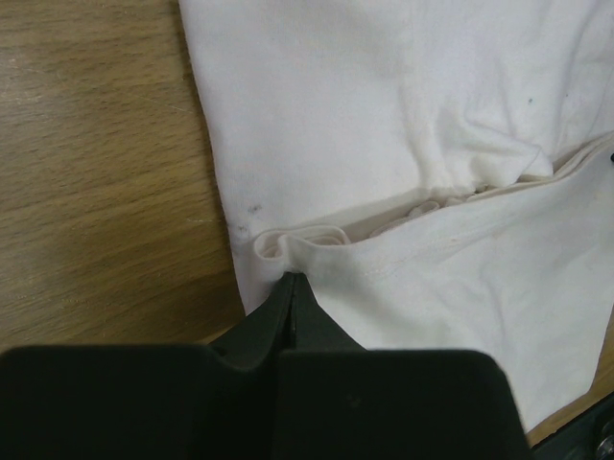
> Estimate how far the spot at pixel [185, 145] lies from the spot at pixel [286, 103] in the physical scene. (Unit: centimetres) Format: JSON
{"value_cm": 3.7}
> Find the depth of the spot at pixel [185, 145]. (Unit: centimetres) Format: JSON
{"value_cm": 12.2}
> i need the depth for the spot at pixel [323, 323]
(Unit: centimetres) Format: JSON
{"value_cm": 9.3}
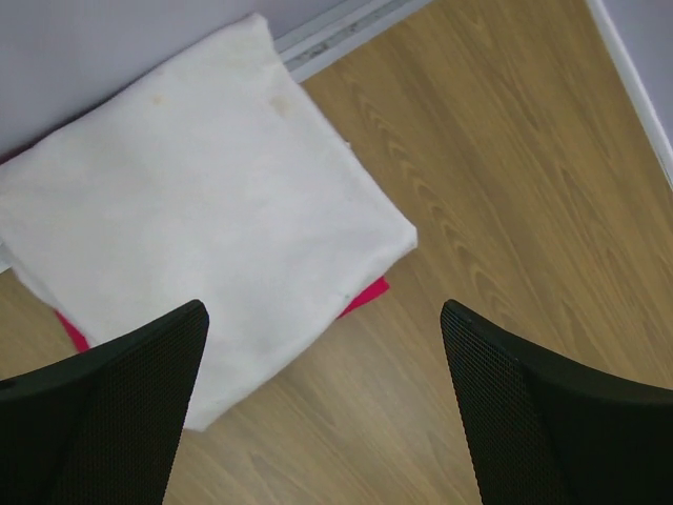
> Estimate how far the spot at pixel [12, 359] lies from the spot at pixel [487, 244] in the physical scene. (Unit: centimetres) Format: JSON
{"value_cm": 43.6}
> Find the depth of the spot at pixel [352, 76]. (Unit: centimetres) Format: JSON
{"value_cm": 38.7}
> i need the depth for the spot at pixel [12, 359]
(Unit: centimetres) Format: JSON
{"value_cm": 30.5}
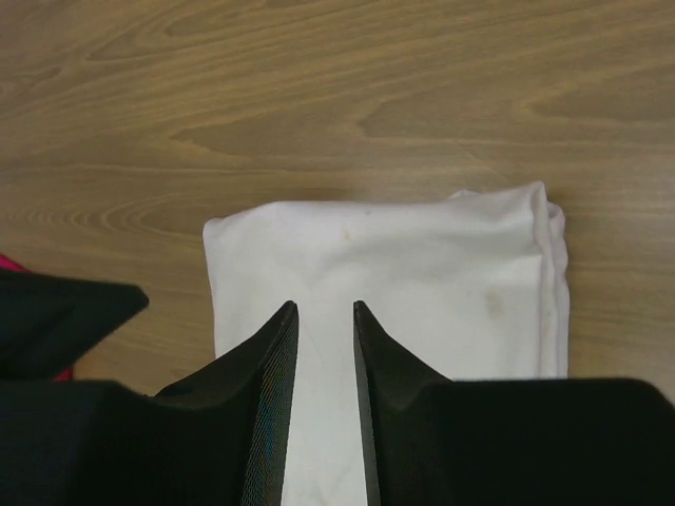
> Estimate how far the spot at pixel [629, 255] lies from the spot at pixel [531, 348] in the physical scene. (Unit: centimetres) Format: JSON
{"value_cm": 7.0}
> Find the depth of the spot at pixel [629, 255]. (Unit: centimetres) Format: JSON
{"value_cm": 21.3}
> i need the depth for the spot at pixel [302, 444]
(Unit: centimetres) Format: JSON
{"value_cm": 28.9}
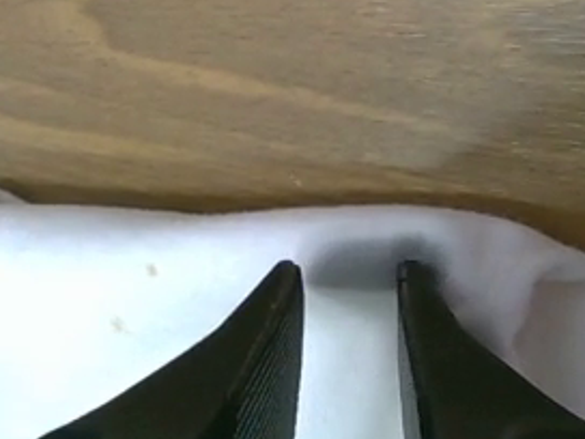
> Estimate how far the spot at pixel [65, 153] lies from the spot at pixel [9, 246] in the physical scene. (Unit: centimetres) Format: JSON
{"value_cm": 2.8}
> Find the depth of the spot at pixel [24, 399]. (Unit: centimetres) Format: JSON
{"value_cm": 23.4}
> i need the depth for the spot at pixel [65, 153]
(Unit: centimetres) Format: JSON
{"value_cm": 22.5}
